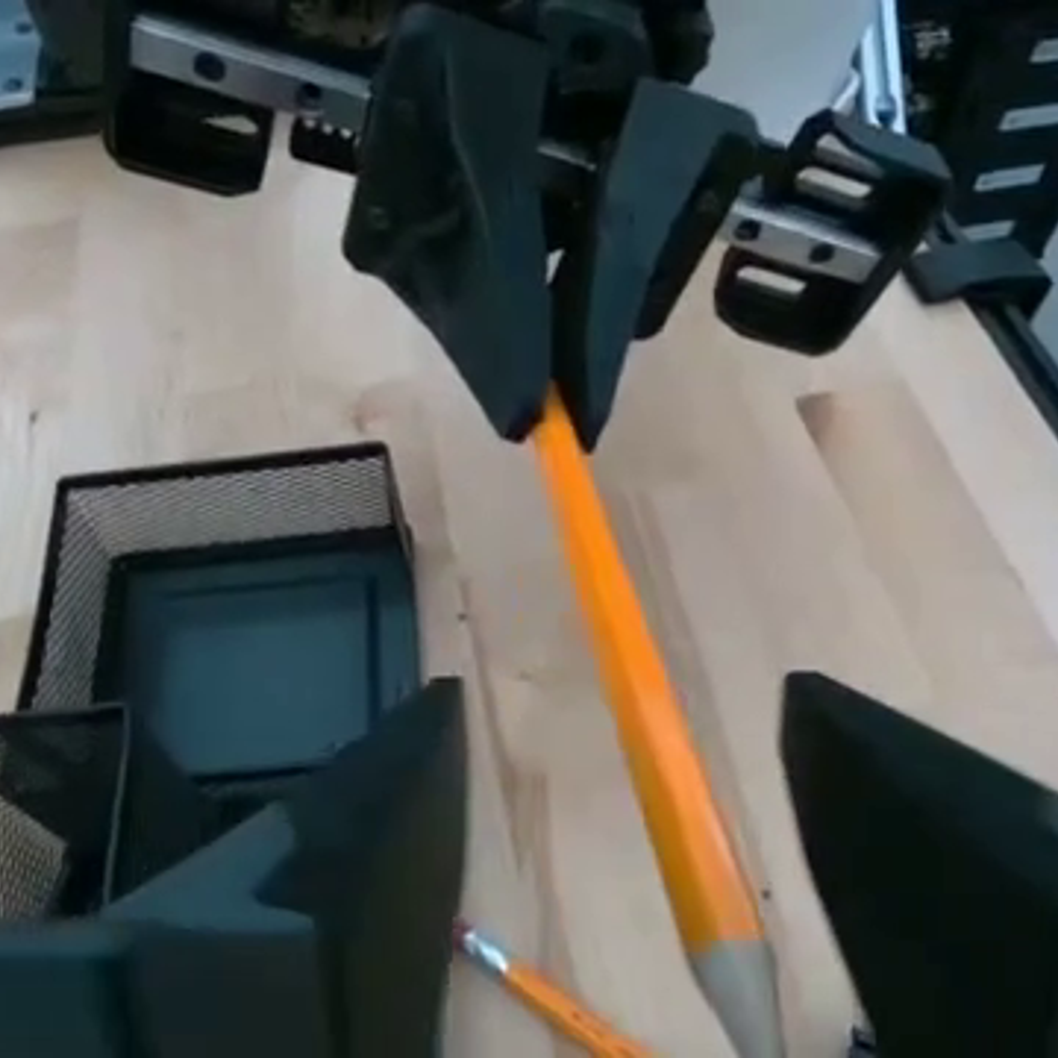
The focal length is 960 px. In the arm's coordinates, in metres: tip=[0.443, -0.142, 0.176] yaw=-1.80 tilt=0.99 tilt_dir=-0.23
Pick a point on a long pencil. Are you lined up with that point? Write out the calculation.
Long pencil: pixel (645, 686)
Where the gripper would land if lowered straight down: (619, 704)
Offset right in the picture ≈ 0.002 m
Offset up in the picture ≈ -0.001 m
Picture right, in the arm's axes = (cos(yaw), sin(yaw)) = (cos(-1.80), sin(-1.80)) = (-0.227, -0.974)
Picture up, in the arm's axes = (-sin(yaw), cos(yaw)) = (0.974, -0.227)
Move = offset right * picture right + offset up * picture up = 0.002 * (-0.227, -0.974) + (-0.001) * (0.974, -0.227) = (-0.001, -0.002) m
New position = tip + move = (0.443, -0.142) + (-0.001, -0.002) = (0.442, -0.144) m
Length of the move = sqrt((-0.001)^2 + (-0.002)^2) = 0.002 m
Lined up (within 0.02 m)? 0.002 < 0.02, so yes
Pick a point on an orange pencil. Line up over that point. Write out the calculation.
Orange pencil: pixel (539, 994)
Where the gripper would land if lowered straight down: (619, 704)
Offset right in the picture ≈ -0.007 m
Offset up in the picture ≈ 0.003 m
Picture right, in the arm's axes = (cos(yaw), sin(yaw)) = (cos(-1.80), sin(-1.80)) = (-0.227, -0.974)
Picture up, in the arm's axes = (-sin(yaw), cos(yaw)) = (0.974, -0.227)
Move = offset right * picture right + offset up * picture up = -0.007 * (-0.227, -0.974) + 0.003 * (0.974, -0.227) = (0.005, 0.006) m
New position = tip + move = (0.443, -0.142) + (0.005, 0.006) = (0.448, -0.136) m
Length of the move = sqrt(0.005^2 + 0.006^2) = 0.008 m
Already lined up (within 0.02 m)? 0.008 < 0.02, so yes
